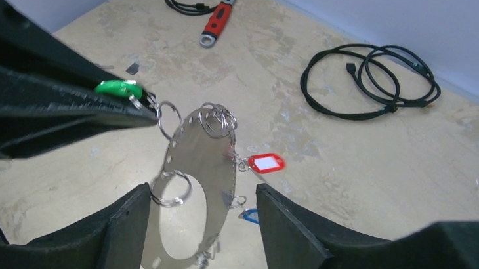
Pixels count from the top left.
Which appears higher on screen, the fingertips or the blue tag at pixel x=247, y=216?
the fingertips
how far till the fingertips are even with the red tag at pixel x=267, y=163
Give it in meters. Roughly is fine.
~0.20 meters
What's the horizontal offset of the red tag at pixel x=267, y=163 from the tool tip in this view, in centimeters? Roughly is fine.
right: 10 centimeters
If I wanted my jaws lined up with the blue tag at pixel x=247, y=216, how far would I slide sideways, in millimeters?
right: 61 millimeters
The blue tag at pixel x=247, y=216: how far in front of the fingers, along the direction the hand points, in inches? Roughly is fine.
~5 inches
